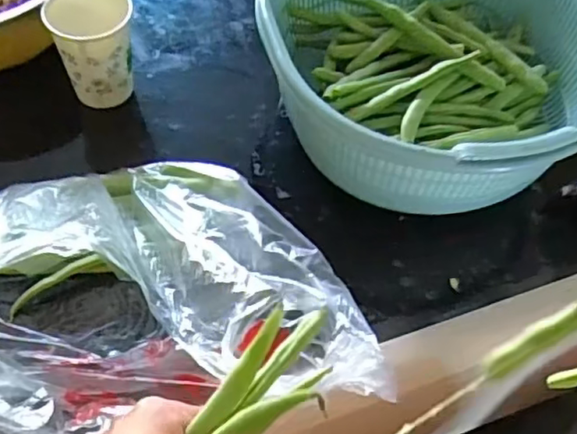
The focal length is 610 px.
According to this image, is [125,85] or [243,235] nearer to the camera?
[243,235]

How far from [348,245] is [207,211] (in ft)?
0.415

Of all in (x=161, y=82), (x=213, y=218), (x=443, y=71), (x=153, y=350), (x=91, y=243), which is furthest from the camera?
(x=161, y=82)

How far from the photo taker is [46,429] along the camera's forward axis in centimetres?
34.8

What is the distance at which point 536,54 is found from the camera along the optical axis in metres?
0.558

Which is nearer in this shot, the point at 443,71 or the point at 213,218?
the point at 213,218

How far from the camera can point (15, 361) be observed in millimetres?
400

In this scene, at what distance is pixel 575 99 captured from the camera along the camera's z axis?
0.515m

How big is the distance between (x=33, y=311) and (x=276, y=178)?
226 mm

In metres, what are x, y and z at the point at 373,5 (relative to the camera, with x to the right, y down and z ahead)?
(0.070, -0.175, 0.532)

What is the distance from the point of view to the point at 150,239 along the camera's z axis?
1.465 feet

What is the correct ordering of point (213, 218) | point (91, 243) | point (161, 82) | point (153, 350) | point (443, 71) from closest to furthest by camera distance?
1. point (91, 243)
2. point (153, 350)
3. point (213, 218)
4. point (443, 71)
5. point (161, 82)

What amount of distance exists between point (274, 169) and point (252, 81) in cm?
10.2

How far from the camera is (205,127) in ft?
1.819

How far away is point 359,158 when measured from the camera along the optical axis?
449 millimetres

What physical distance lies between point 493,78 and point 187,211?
0.276 m

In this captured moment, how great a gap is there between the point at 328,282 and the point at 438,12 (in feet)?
0.914

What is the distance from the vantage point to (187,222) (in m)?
0.434

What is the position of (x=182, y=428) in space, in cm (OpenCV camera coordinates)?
(-4.8, 9.5, 26.8)

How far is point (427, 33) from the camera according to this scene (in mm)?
523

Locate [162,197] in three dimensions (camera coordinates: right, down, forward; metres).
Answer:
(-0.095, -0.014, 0.461)

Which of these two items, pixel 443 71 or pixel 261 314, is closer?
pixel 261 314

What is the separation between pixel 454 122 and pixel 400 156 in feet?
0.345
